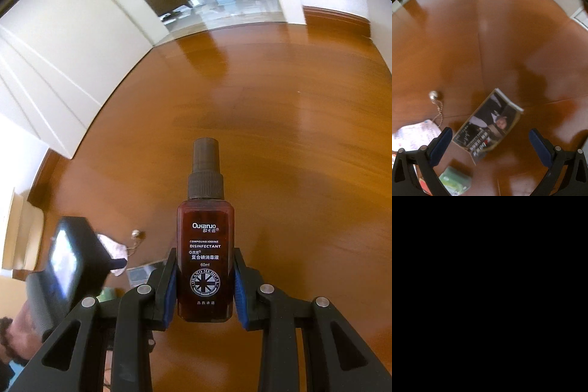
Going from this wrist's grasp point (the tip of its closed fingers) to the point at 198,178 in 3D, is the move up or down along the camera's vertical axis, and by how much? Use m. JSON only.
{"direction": "up", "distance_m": 0.054}

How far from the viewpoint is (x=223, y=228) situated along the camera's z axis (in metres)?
0.098

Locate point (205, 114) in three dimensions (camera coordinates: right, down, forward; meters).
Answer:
(0.018, -0.164, 0.344)

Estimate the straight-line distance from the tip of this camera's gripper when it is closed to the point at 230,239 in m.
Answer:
0.037

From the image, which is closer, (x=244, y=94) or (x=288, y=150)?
(x=288, y=150)

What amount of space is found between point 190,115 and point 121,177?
20.3 centimetres

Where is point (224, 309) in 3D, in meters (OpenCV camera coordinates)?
(0.015, 0.065, 0.090)

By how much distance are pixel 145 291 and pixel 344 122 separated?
0.329 metres

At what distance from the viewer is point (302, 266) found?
0.173m

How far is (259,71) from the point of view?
0.331 metres

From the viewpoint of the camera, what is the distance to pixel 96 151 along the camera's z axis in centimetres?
53.2

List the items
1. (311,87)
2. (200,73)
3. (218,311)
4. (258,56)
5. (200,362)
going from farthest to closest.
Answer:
(200,73) > (258,56) > (311,87) > (200,362) > (218,311)

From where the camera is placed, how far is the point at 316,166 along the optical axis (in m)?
0.207

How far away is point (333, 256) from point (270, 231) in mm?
85

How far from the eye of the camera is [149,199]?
12.72 inches

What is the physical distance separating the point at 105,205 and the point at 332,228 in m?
0.428

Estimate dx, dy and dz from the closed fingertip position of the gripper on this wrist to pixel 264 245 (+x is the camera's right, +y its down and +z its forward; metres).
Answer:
(0.072, 0.015, 0.078)

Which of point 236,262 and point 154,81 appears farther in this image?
point 154,81

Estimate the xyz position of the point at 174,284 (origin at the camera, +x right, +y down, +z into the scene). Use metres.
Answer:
(-0.012, 0.046, 0.089)

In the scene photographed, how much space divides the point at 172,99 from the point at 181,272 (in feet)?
1.464

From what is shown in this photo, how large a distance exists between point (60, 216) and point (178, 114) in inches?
20.46

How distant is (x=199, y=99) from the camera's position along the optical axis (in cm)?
37.5

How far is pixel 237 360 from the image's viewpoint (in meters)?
0.156

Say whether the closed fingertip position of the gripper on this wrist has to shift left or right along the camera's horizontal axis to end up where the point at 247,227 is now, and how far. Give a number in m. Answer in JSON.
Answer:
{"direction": "right", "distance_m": 0.055}

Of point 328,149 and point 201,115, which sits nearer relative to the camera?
point 328,149

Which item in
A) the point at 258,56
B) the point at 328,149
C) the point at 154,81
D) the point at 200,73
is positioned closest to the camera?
the point at 328,149

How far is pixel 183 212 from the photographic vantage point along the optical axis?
3.98 inches
